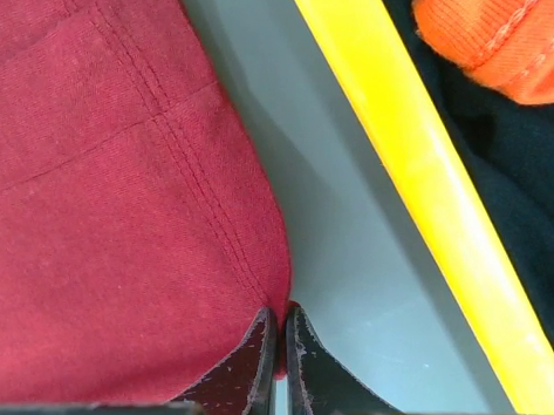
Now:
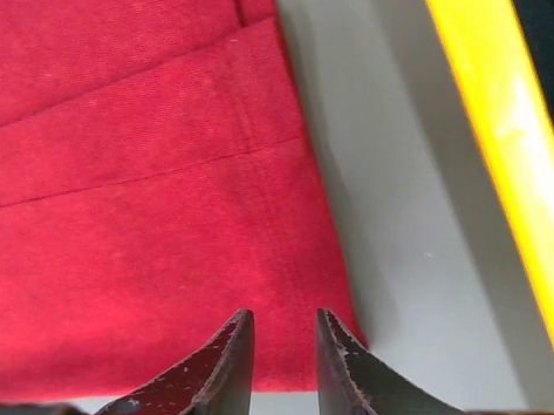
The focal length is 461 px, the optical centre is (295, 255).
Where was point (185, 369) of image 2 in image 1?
on the gripper
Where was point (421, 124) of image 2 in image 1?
[405, 254]
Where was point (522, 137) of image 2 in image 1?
[524, 352]
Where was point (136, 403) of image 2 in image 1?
on the gripper
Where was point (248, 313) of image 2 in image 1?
on the gripper
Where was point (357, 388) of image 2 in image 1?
on the gripper
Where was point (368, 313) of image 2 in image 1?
out of view
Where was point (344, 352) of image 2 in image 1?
on the gripper
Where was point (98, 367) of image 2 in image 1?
out of view
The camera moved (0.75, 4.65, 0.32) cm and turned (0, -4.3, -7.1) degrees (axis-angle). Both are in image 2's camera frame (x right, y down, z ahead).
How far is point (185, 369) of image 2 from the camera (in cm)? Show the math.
Same point in image 1: it moves with the camera, so can't triangulate
Depth by eye: about 9.3 cm
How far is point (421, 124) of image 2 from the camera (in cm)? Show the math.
Same point in image 1: (405, 254)
Lens distortion: small
Without the rotation = (405, 254) rotated by (0, 4.3, 7.1) degrees = (441, 270)
Parallax in y = 270 - 124 = 146 px
Pixels from centre = 270 - 255 = 15 px
Depth = (focal length * move down - pixels from centre * move ahead) / parallax = (461 * 4.65 - 15 * 0.32) / 146 = (2143.65 - 4.8) / 146 = 2138.85 / 146 = 14.6 cm
